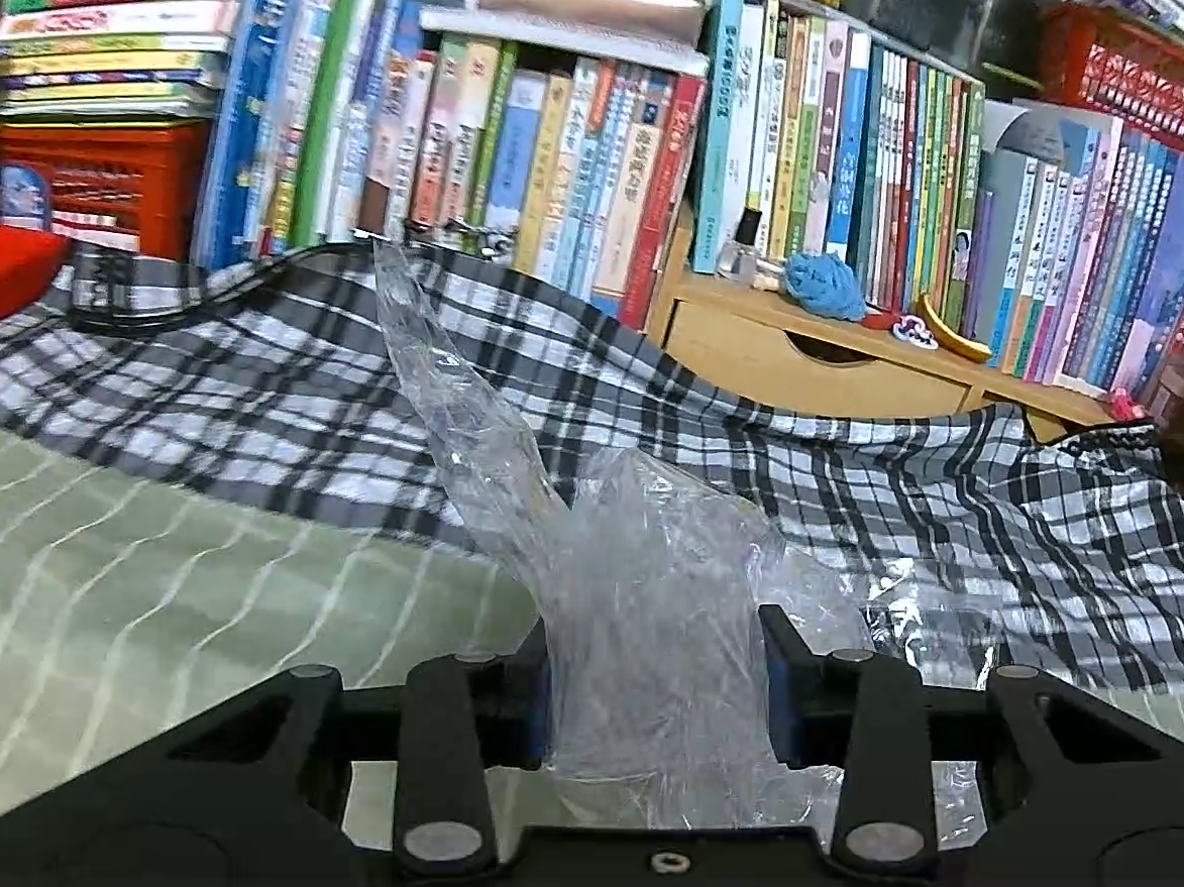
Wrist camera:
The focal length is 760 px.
Which way, right or left, is the correct direction to pan the camera to centre the wooden drawer box @ 814,359? Right
Which side should I shove the wooden drawer box @ 814,359 from, left or right, so it slides out of the frame across the closer side edge? Left
